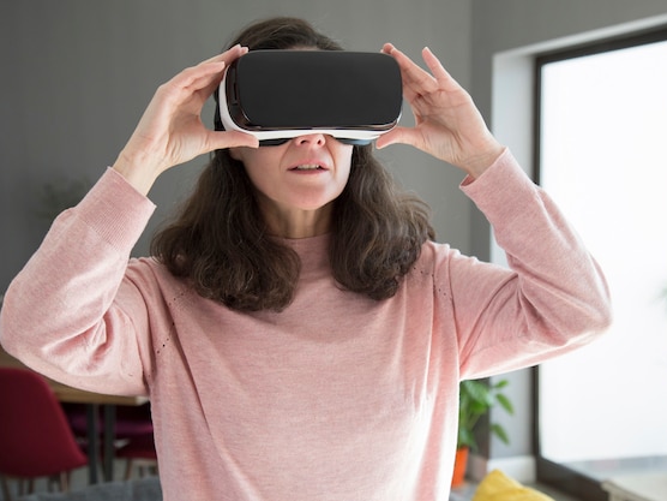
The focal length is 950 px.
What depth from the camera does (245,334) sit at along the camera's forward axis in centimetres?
115

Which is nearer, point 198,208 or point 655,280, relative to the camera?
point 198,208

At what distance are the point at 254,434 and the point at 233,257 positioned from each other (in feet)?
0.77

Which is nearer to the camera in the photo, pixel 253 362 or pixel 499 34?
pixel 253 362

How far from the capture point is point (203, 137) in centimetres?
113

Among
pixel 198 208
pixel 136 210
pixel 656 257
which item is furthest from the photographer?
pixel 656 257

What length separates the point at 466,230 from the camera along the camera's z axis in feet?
15.8

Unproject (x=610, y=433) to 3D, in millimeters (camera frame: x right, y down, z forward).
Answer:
(1188, 783, 4078)

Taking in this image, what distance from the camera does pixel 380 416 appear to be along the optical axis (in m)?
1.11

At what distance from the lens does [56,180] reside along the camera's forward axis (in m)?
4.66

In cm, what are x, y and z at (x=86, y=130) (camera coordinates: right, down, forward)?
(-121, -59, 465)

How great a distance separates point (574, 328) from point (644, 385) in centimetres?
294

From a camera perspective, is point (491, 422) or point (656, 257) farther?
point (491, 422)

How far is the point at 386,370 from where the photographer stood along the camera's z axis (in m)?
1.14

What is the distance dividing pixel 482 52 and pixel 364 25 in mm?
598

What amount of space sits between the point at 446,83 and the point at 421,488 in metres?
0.49

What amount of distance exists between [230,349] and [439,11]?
3.89 metres

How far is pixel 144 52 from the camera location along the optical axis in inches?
182

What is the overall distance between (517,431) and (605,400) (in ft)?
2.00

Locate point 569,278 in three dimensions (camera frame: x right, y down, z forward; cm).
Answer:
(27, 3, 109)

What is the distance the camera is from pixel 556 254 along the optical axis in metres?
1.09

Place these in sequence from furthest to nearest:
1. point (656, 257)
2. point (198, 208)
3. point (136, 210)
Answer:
point (656, 257) → point (198, 208) → point (136, 210)

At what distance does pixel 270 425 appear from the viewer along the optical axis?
43.1 inches
